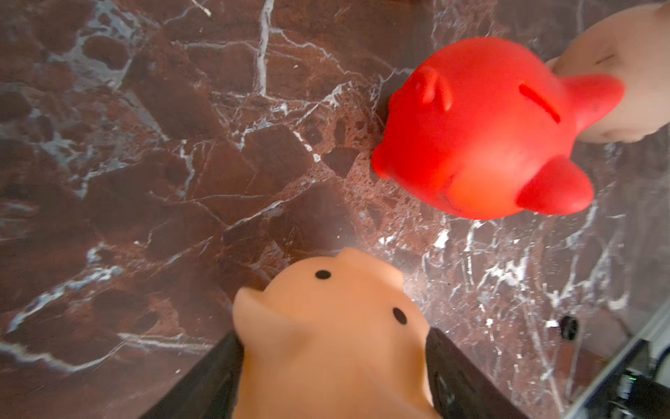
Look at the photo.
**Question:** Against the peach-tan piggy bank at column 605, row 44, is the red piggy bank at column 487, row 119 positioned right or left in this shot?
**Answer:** left

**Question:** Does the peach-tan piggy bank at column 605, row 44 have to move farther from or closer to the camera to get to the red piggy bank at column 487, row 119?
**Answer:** closer

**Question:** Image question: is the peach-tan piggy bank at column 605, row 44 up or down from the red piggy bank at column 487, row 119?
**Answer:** up

